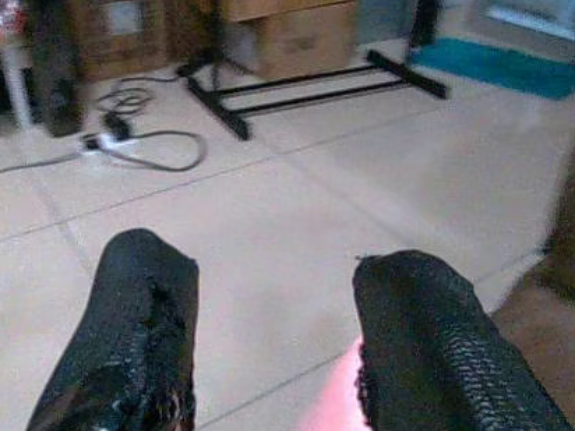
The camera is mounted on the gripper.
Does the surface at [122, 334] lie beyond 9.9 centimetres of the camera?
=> No
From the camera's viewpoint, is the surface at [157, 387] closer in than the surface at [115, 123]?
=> Yes
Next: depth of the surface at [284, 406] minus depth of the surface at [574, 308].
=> It's 34.0 centimetres deeper.
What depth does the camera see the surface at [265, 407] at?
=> The depth is 80.7 centimetres.
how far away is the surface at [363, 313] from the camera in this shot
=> I'd estimate 9.5 centimetres.
